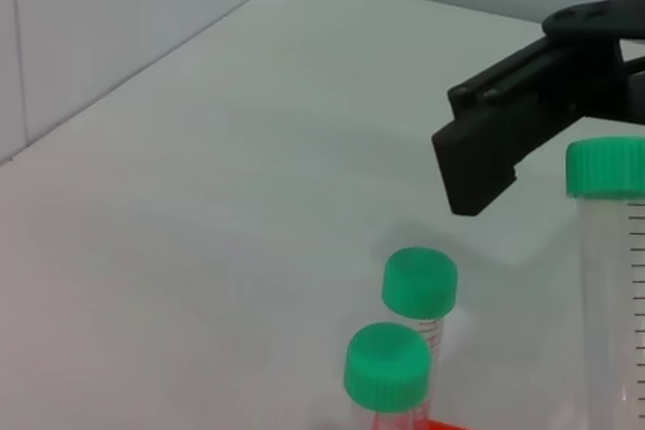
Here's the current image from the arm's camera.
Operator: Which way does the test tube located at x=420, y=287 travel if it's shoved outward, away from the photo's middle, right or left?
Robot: right
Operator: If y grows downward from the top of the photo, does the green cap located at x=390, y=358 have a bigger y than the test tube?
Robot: yes
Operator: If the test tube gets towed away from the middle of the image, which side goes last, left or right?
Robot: left
